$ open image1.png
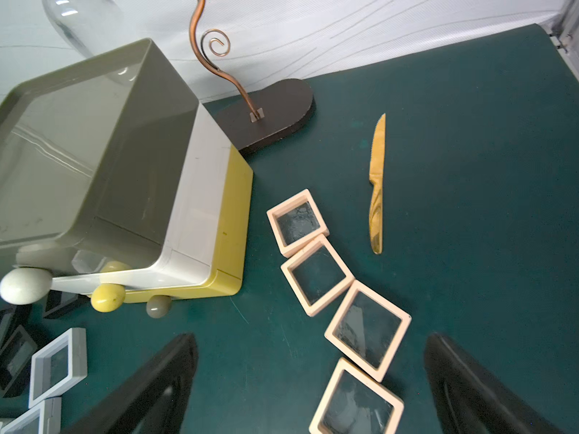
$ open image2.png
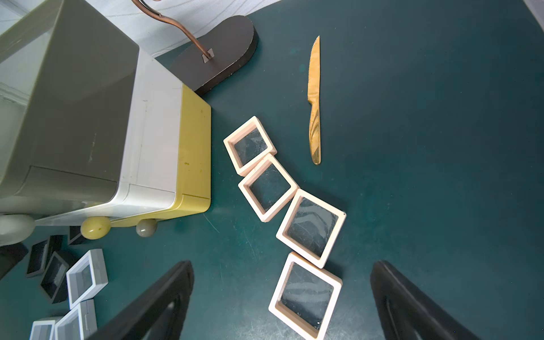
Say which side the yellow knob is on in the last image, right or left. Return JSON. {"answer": "left"}
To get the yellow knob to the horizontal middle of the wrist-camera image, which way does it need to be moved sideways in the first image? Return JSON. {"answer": "right"}
